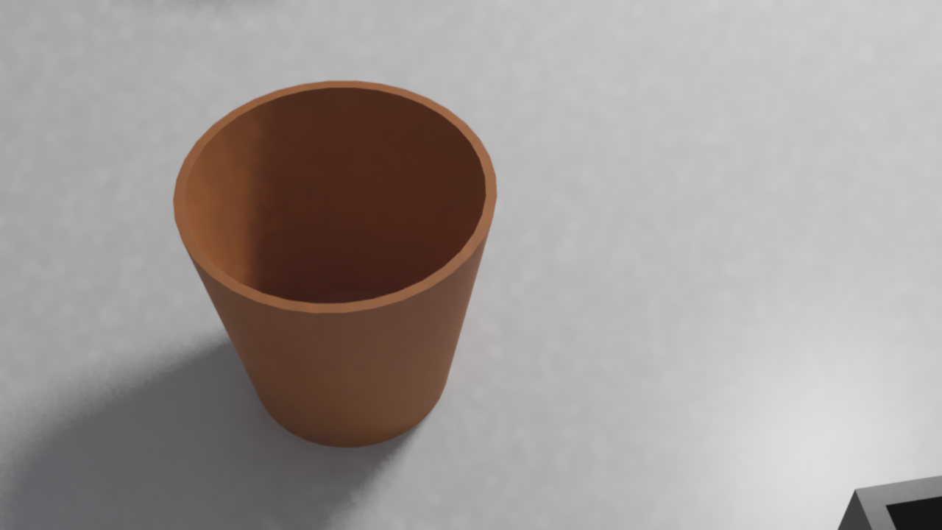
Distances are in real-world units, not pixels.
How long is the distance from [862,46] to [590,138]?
0.399 feet

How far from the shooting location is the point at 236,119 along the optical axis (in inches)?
15.01

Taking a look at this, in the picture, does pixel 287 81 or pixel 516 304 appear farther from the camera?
pixel 287 81

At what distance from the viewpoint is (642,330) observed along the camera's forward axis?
435mm

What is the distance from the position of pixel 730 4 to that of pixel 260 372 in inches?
10.54

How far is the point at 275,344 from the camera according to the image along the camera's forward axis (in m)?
0.35

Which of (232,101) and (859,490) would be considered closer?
(859,490)

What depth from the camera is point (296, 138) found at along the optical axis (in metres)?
0.40

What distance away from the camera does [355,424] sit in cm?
39.0

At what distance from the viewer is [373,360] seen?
0.36 metres

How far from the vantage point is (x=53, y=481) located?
1.296 feet

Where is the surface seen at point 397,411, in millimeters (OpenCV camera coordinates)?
(-21, 42, 392)

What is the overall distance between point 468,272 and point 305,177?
0.07m

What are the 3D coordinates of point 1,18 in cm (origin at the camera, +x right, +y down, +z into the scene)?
(-18.4, -9.7, 53.2)

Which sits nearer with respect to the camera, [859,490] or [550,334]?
[859,490]

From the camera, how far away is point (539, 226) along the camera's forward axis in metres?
0.46

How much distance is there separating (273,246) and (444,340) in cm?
7.0
